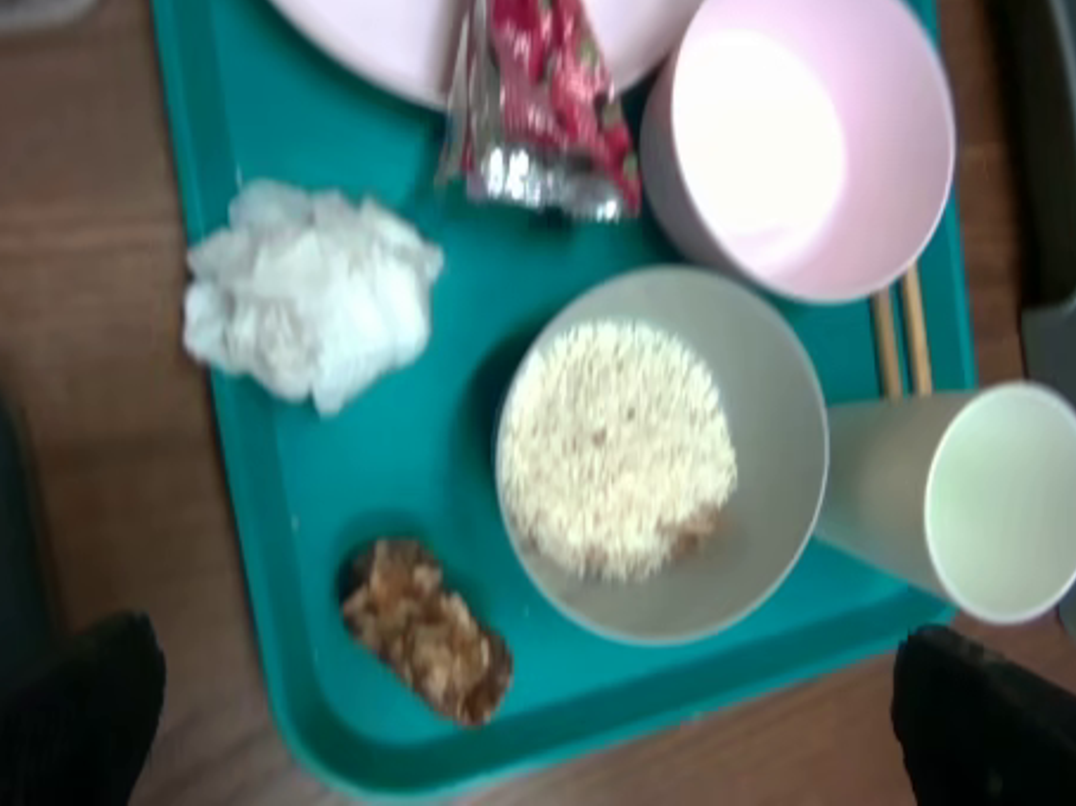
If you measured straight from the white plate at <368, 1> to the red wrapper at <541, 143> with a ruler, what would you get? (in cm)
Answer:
8.4 cm.
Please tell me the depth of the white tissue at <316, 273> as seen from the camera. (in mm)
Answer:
225 mm.
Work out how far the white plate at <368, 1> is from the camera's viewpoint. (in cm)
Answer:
25.8 cm.
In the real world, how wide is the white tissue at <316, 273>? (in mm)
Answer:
73 mm.
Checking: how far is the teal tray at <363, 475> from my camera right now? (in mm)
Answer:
265 mm.
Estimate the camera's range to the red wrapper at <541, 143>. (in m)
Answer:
0.234 m.
